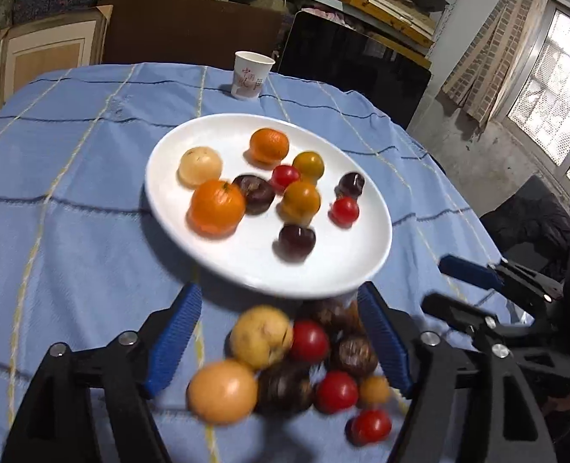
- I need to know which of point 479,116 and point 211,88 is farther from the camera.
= point 479,116
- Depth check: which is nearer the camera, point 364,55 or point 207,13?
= point 207,13
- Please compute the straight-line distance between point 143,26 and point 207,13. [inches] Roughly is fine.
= 12
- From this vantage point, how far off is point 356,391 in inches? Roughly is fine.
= 6
